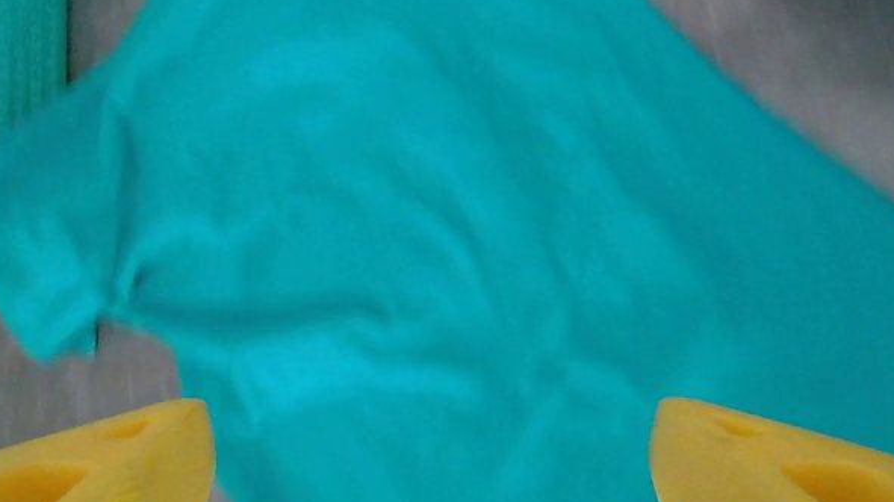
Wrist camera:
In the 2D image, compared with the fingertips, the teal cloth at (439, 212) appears higher.
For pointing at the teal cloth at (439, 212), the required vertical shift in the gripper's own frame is down.
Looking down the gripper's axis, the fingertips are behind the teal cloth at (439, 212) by 22.1 centimeters.
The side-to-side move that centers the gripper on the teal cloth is 0.5 centimeters right.
